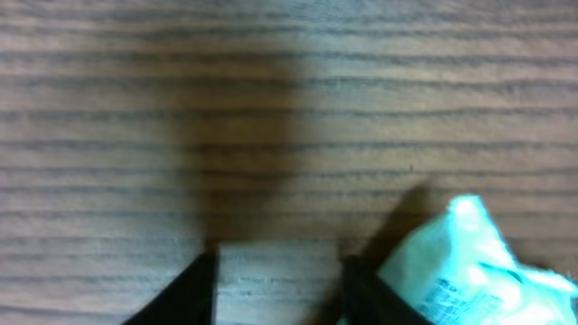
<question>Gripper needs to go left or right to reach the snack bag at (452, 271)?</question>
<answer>right</answer>
